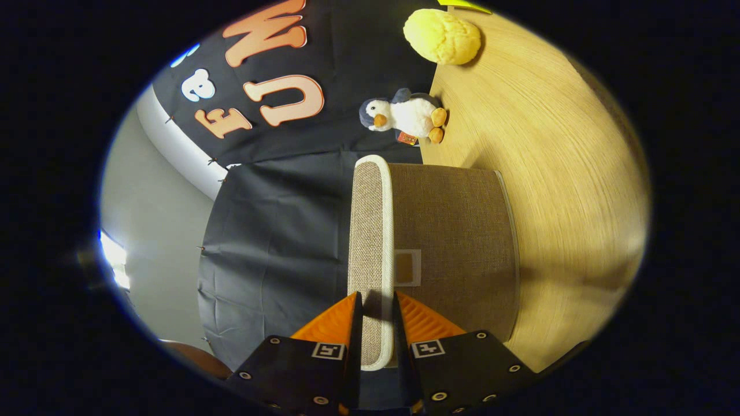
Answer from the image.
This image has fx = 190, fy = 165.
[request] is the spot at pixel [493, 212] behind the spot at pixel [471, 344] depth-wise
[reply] Yes
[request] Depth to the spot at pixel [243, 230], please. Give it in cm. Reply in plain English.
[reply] Looking through the camera, the spot at pixel [243, 230] is about 93.5 centimeters away.
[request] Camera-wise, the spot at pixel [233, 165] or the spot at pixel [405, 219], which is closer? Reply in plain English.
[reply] Comparing how far the spot at pixel [233, 165] and the spot at pixel [405, 219] are from the camera, the nearer is the spot at pixel [405, 219].
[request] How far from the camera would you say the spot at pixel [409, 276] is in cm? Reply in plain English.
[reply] The spot at pixel [409, 276] has a depth from the camera of 17.0 centimeters.
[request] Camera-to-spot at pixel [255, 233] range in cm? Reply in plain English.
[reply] The spot at pixel [255, 233] has a depth from the camera of 92.3 centimeters.
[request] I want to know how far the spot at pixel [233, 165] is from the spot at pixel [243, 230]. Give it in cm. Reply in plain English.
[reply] A string stretched from the spot at pixel [233, 165] to the spot at pixel [243, 230] would measure 69.0 centimeters.
